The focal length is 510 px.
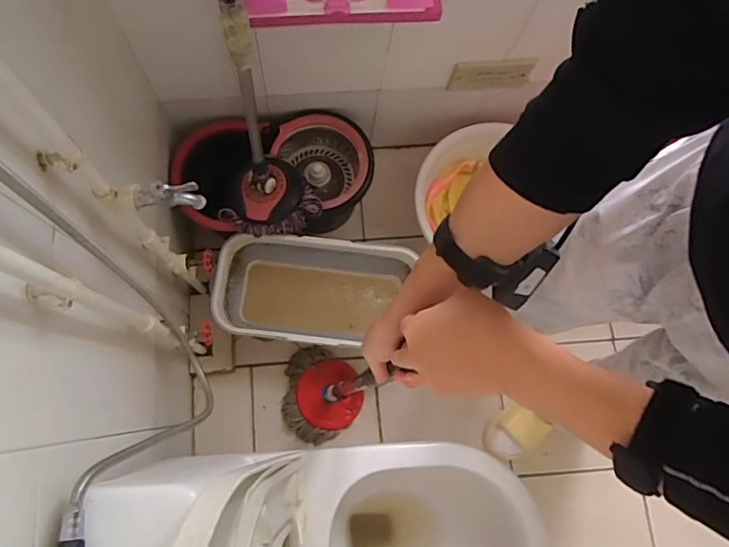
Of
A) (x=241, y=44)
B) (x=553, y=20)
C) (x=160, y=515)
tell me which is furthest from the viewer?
(x=553, y=20)

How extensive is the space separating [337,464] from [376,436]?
1.445 ft

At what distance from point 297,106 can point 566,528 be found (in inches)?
44.39

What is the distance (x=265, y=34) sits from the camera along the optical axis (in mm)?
834

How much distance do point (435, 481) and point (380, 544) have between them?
15.2cm

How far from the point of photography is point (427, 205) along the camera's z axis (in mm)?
1225

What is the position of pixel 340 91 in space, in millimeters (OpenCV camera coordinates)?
(-51, -376, 1055)

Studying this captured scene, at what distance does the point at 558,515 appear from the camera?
122.2cm

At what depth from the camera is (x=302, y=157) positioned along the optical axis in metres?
1.185

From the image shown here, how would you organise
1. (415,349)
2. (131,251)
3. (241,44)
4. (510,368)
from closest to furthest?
1. (510,368)
2. (415,349)
3. (241,44)
4. (131,251)

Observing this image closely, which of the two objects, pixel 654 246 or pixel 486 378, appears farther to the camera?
pixel 654 246

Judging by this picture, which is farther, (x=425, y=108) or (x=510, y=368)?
(x=425, y=108)

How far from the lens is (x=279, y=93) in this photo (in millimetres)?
1034

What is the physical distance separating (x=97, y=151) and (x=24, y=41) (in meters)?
0.248

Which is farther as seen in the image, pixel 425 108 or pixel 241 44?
pixel 425 108

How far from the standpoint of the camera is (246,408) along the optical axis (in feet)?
3.716

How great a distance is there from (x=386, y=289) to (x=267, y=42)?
586mm

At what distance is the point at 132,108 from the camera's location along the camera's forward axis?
0.996 m

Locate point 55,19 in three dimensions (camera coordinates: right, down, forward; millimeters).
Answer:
(-494, -407, 791)

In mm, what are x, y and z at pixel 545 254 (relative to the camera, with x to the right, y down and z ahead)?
(155, -16, 451)

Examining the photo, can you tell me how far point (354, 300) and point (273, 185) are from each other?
1.186ft

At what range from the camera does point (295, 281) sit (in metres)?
1.220

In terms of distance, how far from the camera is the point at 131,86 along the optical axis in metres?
0.960
